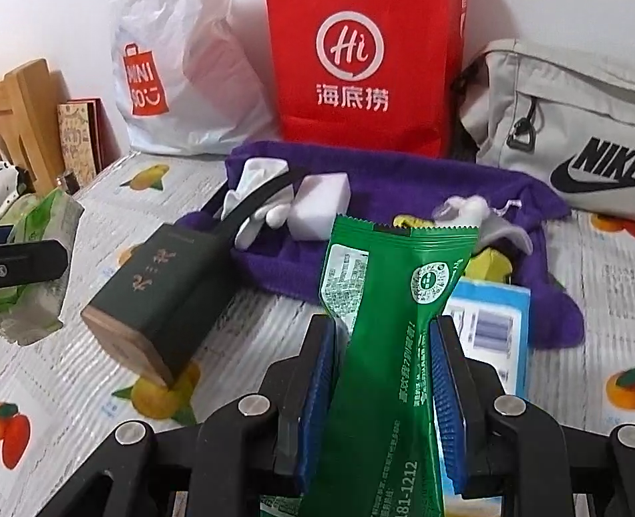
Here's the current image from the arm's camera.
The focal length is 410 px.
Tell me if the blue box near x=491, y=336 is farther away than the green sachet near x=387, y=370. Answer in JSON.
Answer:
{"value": true}
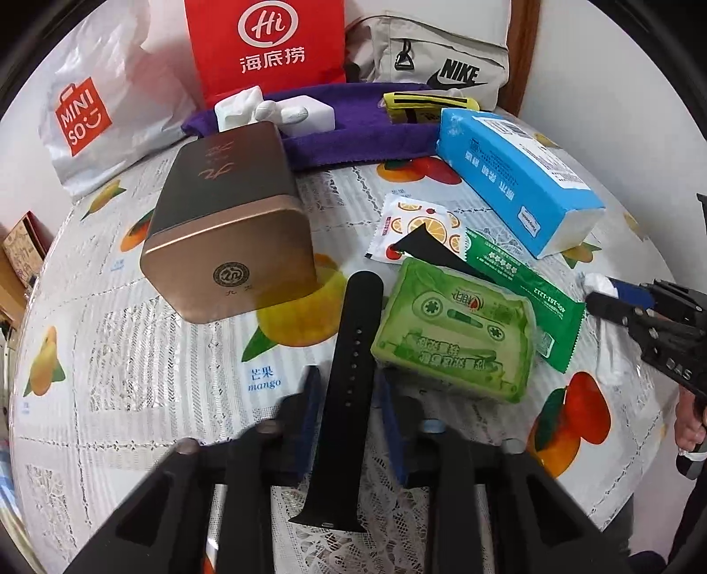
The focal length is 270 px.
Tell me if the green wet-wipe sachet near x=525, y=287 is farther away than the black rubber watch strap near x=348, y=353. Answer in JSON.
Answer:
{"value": true}
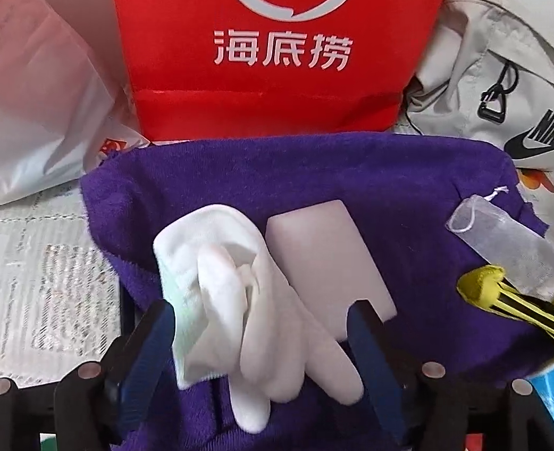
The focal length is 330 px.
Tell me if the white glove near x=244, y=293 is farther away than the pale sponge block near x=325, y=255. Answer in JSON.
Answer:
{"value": false}
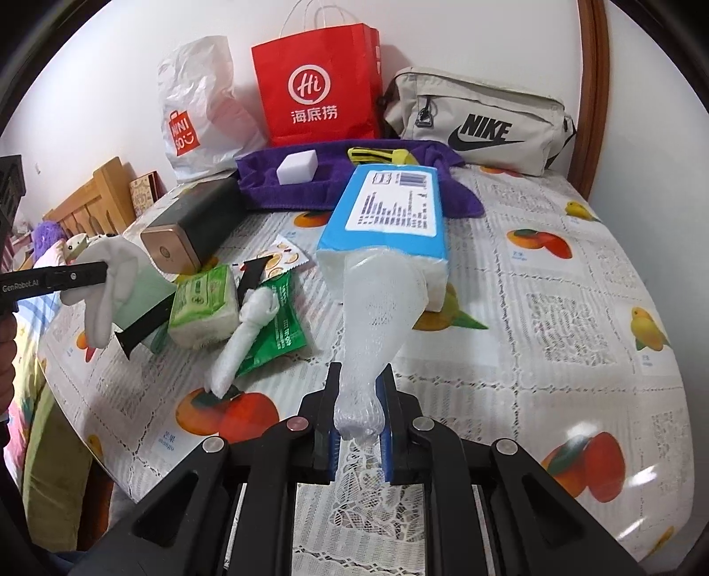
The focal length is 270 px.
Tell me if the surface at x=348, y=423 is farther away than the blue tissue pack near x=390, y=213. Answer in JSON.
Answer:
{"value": false}
